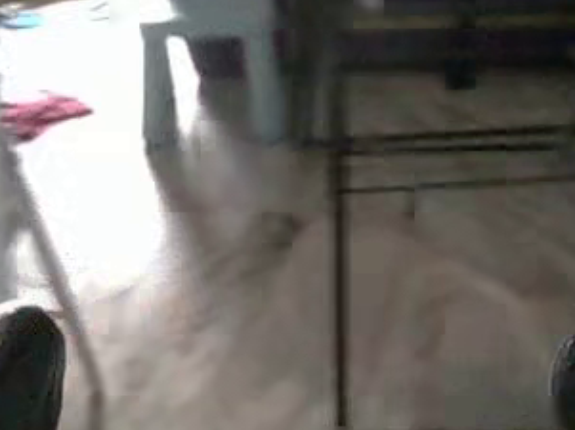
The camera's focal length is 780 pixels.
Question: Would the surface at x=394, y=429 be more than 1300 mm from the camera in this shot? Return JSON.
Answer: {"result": false}

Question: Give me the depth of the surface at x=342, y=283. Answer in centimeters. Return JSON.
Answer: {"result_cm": 87.5}

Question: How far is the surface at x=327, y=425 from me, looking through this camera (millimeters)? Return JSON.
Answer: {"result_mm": 1007}

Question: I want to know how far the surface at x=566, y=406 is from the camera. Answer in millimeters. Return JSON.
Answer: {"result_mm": 101}

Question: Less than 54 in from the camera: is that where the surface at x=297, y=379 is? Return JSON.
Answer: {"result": true}

